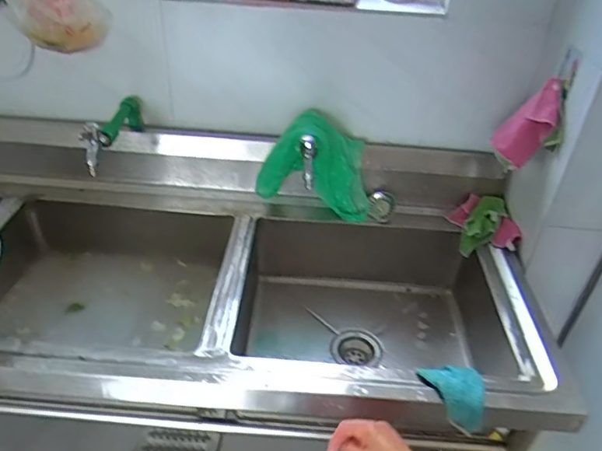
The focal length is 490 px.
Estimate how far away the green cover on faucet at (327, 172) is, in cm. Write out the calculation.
Endpoints: (256, 178), (368, 209)
True size: about 24.9 cm
Apparent size = sqrt((368 - 256)^2 + (209 - 178)^2) = 116 px
Depth = focal length * true size / apparent size = 490 * 24.9 / 116 = 105.2 cm
